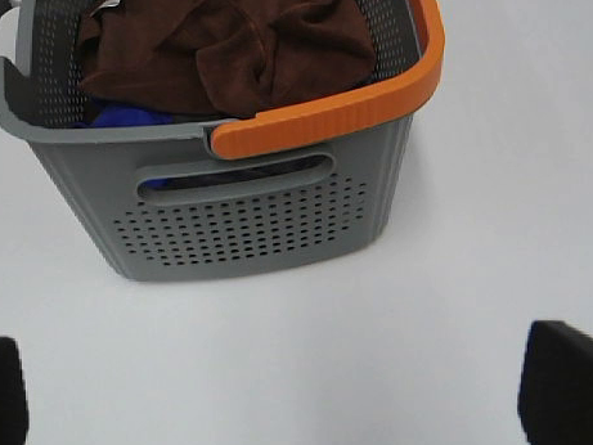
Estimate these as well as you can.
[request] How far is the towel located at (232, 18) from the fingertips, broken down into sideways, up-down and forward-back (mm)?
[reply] 22 millimeters to the left / 33 millimeters up / 426 millimeters forward.
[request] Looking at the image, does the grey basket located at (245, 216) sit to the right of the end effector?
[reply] Nope.
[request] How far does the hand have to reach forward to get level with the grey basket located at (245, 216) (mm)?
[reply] About 288 millimeters.
